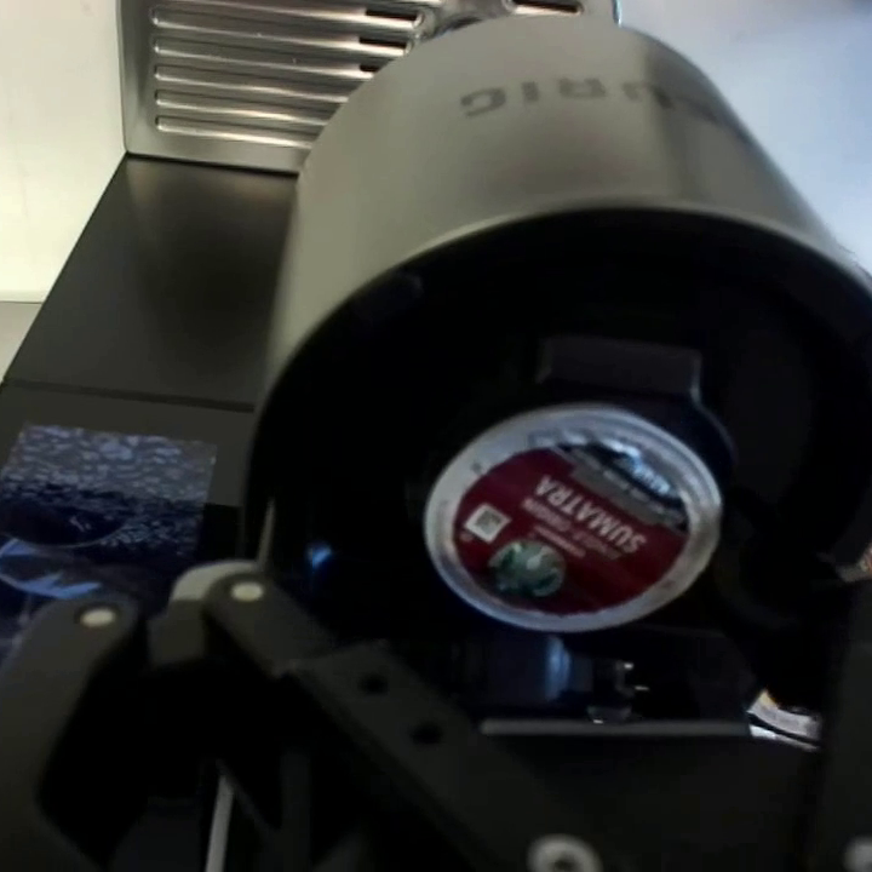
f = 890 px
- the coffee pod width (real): 5.0 centimeters.
